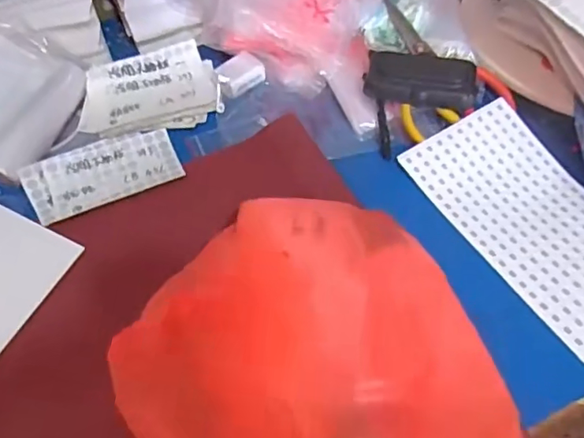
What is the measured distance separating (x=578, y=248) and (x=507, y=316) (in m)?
0.089

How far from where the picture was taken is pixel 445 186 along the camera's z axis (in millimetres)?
503

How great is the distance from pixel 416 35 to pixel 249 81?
0.609 ft

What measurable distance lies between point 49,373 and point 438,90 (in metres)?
0.428

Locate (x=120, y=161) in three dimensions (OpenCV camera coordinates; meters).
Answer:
(-0.174, -0.059, 0.533)

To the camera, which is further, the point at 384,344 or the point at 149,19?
the point at 149,19

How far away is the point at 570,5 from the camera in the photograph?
0.457 m

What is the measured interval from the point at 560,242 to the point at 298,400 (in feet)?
0.989

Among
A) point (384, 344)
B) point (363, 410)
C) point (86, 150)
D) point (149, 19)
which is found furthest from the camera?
point (149, 19)

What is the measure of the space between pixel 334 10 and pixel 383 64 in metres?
0.076

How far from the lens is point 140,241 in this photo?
1.556 ft

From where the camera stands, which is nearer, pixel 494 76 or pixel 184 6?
pixel 494 76

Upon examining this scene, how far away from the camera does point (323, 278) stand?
0.362m

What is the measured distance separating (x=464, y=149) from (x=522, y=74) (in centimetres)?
11.3

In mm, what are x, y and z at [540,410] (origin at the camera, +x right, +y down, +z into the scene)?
(194, 150, 421)

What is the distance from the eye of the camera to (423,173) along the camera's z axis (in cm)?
50.9

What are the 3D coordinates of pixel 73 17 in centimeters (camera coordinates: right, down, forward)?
(-23.4, -21.6, 56.6)

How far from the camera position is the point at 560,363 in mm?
415

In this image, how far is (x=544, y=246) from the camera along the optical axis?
465mm

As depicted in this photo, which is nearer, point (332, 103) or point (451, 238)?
point (451, 238)

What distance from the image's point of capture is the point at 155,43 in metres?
0.642

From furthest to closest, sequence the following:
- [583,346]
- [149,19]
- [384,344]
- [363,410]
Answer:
[149,19], [583,346], [384,344], [363,410]

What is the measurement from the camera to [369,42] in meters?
0.569
